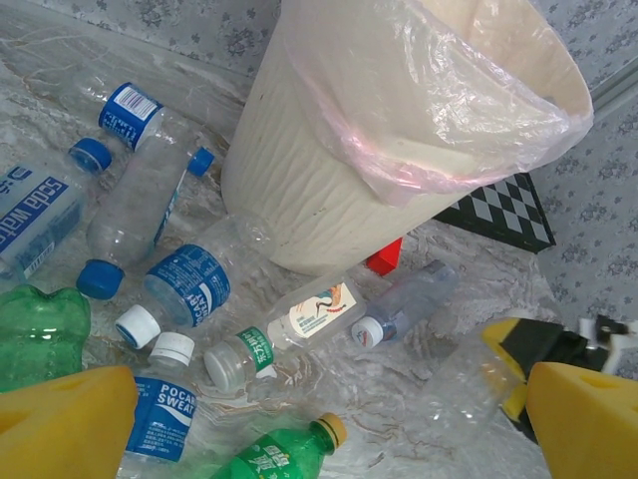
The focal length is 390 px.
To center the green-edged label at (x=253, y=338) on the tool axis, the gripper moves 6.6 cm left and 15.6 cm down.
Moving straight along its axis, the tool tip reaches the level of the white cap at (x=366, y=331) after 26.9 cm.
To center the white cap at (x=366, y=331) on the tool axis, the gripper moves 4.1 cm right and 19.8 cm down.
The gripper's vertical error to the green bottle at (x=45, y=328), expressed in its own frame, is 9.6 cm down.
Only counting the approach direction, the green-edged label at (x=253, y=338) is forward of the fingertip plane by 20.5 cm.
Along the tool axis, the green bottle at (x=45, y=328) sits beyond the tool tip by 14.0 cm.
